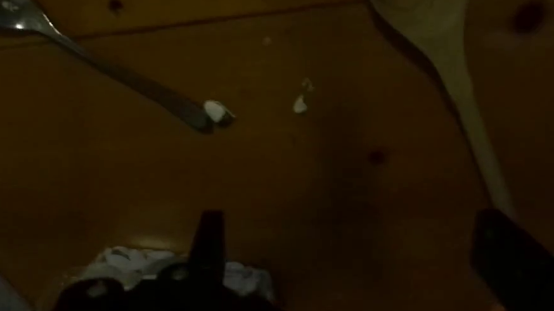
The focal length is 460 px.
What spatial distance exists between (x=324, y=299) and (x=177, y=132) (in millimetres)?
184

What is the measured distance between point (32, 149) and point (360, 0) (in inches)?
9.89

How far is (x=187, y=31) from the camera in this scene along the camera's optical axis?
29.1cm

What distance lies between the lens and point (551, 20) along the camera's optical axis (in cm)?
27.8

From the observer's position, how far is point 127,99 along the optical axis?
0.315 m

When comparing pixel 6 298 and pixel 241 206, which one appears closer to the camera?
pixel 241 206

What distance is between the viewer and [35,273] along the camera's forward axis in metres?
0.391

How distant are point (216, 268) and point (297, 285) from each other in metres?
0.260

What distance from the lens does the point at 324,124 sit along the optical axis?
31.5 centimetres

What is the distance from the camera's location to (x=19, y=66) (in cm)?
30.6

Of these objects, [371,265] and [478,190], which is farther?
[371,265]

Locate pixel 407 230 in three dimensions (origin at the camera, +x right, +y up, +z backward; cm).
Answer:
(9.7, -5.6, -34.7)

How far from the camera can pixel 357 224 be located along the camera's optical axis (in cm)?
34.8

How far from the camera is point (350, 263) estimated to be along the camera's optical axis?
0.364 m

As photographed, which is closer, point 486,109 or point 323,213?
point 486,109

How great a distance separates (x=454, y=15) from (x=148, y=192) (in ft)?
0.781

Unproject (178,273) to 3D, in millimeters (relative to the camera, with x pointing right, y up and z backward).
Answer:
(-24, -29, -113)

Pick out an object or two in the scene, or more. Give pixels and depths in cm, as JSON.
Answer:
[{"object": "metal spoon", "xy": [125, 75], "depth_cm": 30.5}]
